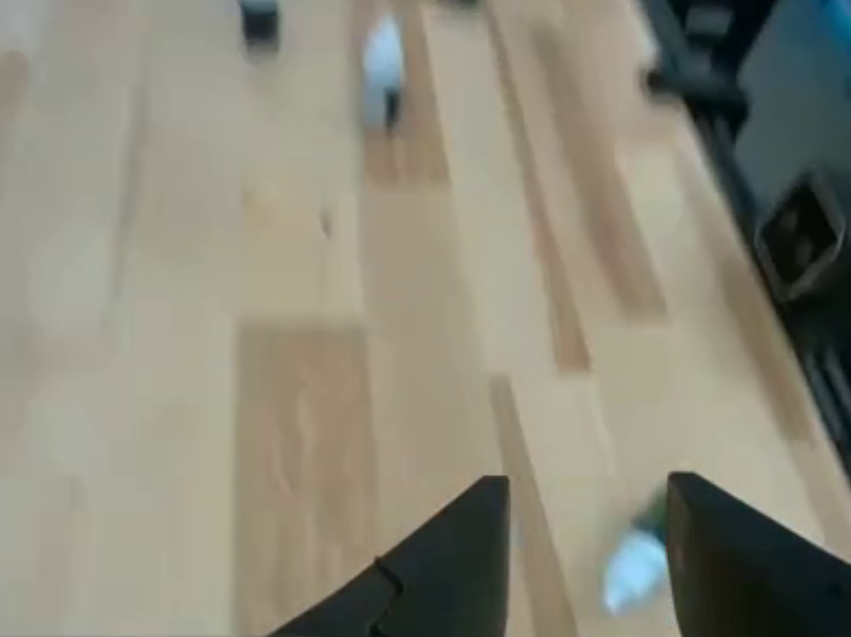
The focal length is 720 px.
Prompt: how much further forward from the fingertips to the small whitish food coloring bottle at (x=633, y=571)
Answer in mm. No need to be exact. Number only.
Response: 100

Prompt: My fingers vs the small whitish food coloring bottle at (x=633, y=571): how far apart, left to right (mm)? No need to be exact. Number only. Use signs: + is left.
Response: -23

